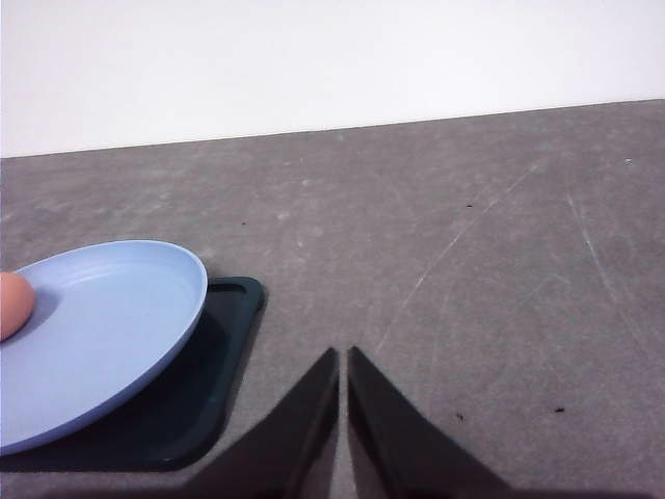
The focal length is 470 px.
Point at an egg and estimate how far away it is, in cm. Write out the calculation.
Position in the image: (17, 295)
Edges: (17, 273), (17, 331)
Size in pixels = 331 - 273 = 58 px
Real size ~ 4.2 cm
Depth = focal length * real size / size in pixels = 470 * 4.2 / 58 = 34.0 cm
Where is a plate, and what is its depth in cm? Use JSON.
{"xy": [118, 306], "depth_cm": 35.2}
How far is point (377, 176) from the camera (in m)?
0.540
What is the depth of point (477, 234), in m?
0.410
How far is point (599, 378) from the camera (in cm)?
26.6
